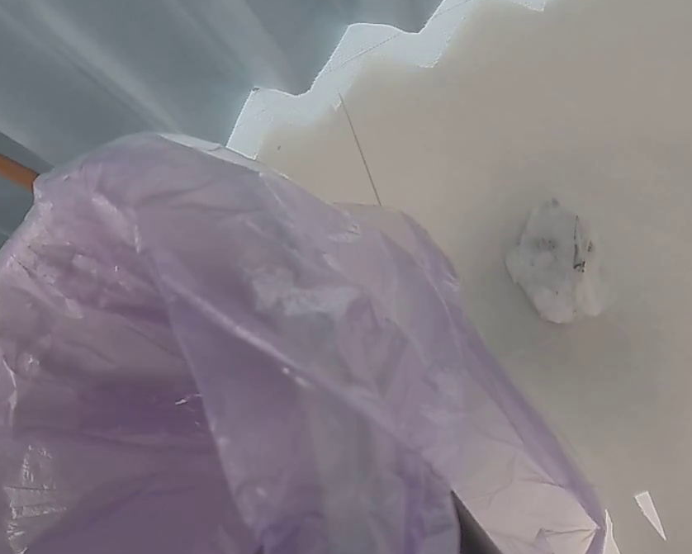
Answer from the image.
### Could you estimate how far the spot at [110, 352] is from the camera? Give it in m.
0.177 m.

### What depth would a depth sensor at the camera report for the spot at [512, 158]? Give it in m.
0.478 m.

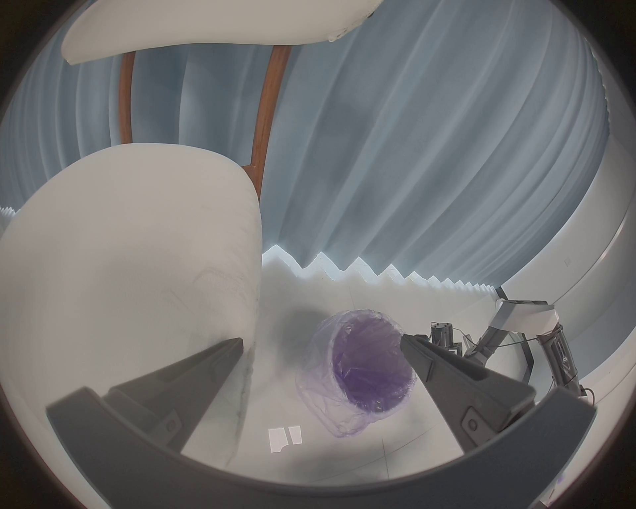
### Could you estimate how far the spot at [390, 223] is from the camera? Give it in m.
0.677 m.

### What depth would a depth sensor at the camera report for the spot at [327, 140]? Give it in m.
0.392 m.

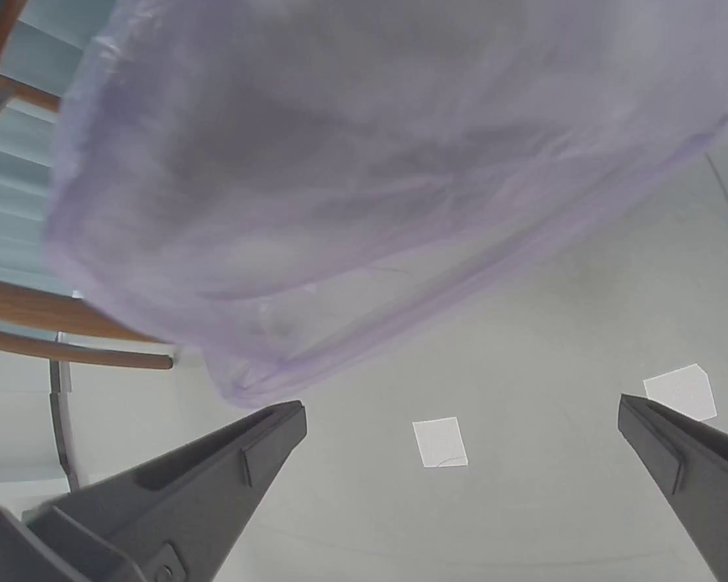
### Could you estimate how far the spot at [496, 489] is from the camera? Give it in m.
0.243 m.

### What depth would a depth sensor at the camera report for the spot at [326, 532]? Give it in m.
0.369 m.

